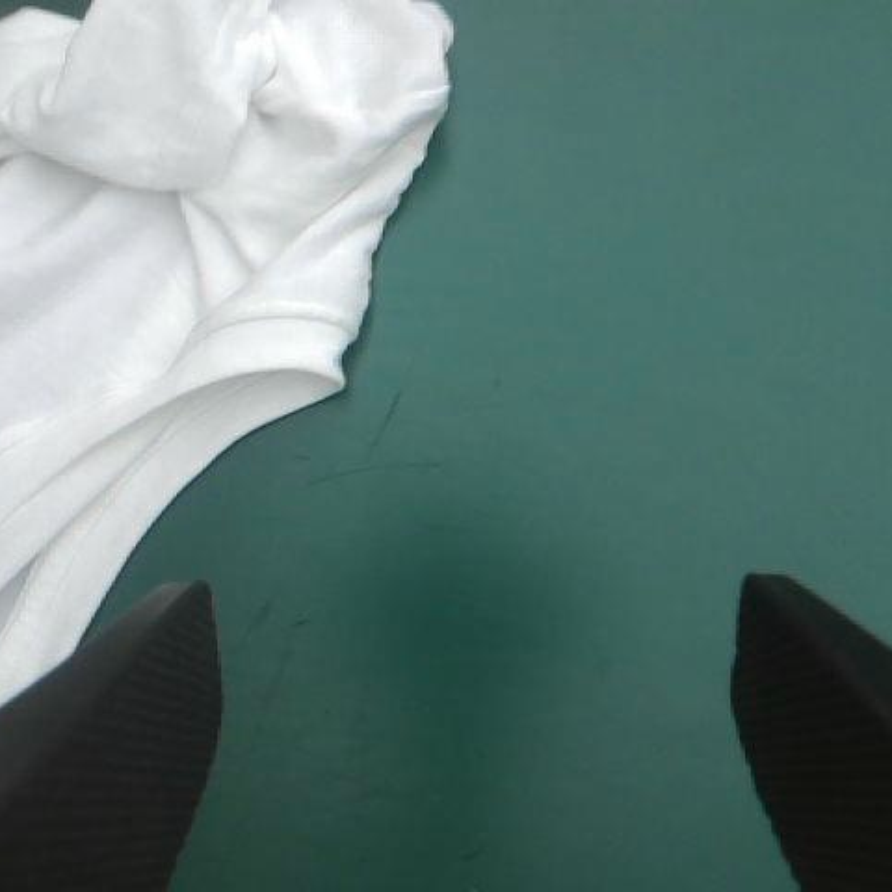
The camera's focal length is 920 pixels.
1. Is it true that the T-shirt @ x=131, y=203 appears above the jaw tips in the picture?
yes
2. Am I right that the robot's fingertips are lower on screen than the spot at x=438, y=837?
no
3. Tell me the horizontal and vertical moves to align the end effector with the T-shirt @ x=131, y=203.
left by 11.8 cm, up by 2.4 cm
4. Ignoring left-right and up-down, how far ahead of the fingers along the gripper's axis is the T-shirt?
~22.9 cm
